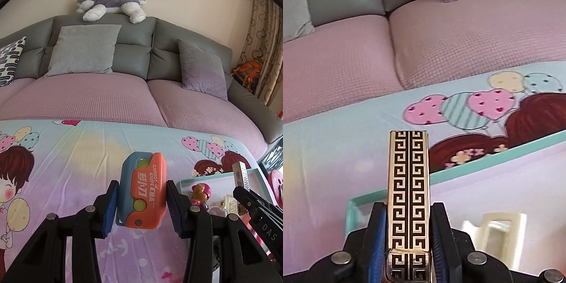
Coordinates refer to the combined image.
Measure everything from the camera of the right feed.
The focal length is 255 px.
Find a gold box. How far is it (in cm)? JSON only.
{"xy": [408, 203], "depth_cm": 11.4}
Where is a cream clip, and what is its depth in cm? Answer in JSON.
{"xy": [496, 238], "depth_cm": 16.8}
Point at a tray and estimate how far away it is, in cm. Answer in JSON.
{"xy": [508, 153], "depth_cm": 21.5}
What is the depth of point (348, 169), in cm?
28.2
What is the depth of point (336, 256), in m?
0.079
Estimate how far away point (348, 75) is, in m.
0.462
